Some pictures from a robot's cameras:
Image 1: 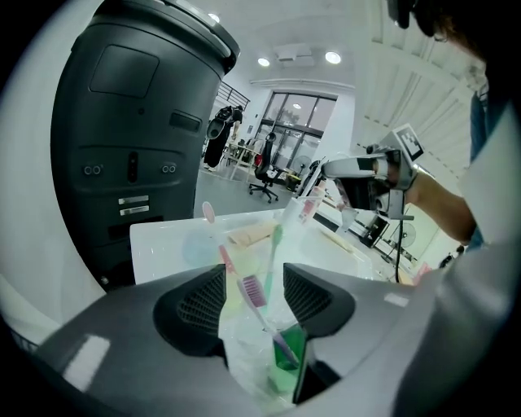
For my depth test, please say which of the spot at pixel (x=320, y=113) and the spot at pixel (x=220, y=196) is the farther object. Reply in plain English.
The more distant is the spot at pixel (x=320, y=113).

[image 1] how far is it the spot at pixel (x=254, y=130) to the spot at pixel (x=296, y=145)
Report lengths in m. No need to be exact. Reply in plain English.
2.2 meters or so.

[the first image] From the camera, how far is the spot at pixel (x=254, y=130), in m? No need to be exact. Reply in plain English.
That's 5.4 meters.

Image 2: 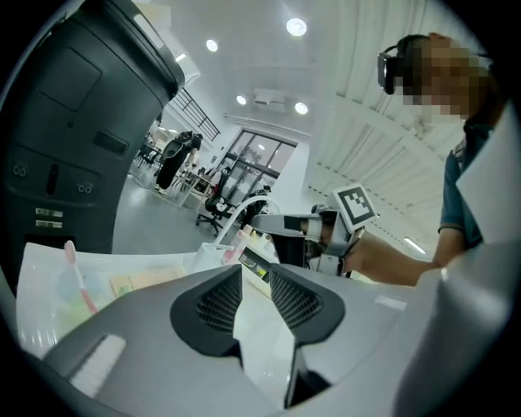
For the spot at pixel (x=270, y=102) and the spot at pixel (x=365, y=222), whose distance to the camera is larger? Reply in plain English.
It would be the spot at pixel (x=270, y=102).

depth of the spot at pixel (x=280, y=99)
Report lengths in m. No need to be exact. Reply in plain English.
Estimated at 3.8 meters.

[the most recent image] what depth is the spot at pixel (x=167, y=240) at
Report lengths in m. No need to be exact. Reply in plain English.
The camera is 1.2 meters from the spot at pixel (x=167, y=240).

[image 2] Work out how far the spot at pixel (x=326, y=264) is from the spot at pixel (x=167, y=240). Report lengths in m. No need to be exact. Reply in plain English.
1.6 meters or so.

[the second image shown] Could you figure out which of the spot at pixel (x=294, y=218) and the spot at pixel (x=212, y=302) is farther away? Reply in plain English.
The spot at pixel (x=294, y=218) sits farther back.

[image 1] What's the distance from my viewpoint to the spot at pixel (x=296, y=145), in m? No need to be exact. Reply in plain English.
Looks like 4.7 meters.

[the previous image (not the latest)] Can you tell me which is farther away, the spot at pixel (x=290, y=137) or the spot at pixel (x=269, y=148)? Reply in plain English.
The spot at pixel (x=290, y=137), it's more distant.

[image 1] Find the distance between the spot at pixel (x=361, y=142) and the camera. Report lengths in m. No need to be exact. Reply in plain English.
I'd estimate 2.9 meters.

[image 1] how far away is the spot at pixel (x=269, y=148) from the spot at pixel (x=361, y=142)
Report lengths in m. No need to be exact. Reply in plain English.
I'd say 3.2 meters.

